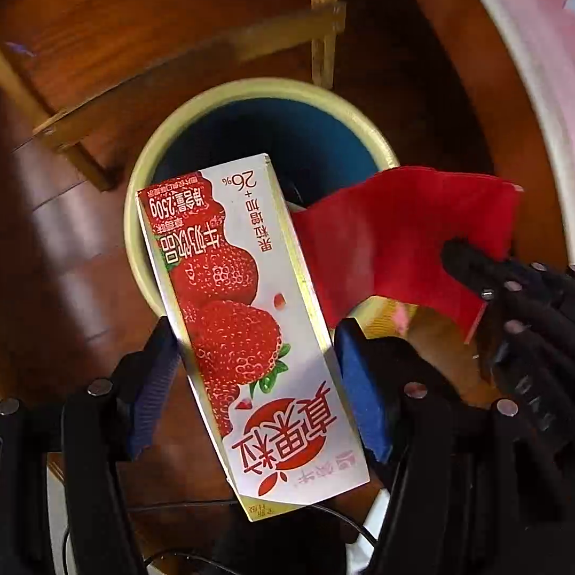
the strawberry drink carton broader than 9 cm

no

